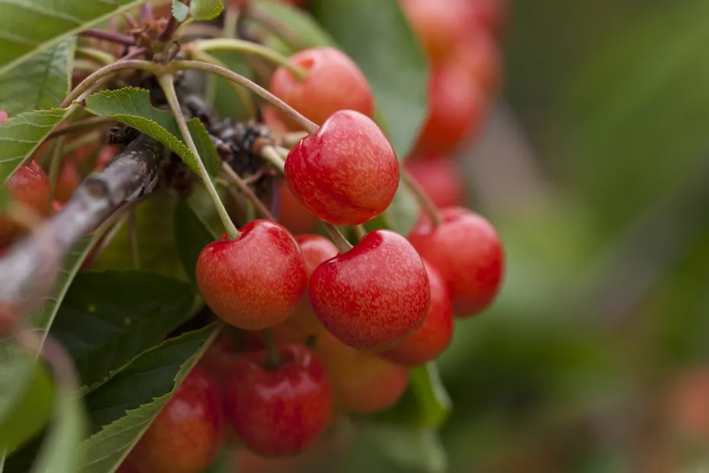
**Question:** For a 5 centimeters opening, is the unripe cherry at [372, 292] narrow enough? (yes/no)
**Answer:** Yes.

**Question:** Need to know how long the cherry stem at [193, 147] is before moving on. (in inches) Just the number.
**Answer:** 1.3

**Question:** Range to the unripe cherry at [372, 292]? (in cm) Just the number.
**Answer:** 23.8

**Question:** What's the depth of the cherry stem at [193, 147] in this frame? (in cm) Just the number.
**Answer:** 24.4

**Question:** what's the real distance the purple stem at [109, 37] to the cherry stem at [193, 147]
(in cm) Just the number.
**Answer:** 3.4

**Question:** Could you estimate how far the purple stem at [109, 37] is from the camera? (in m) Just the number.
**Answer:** 0.261

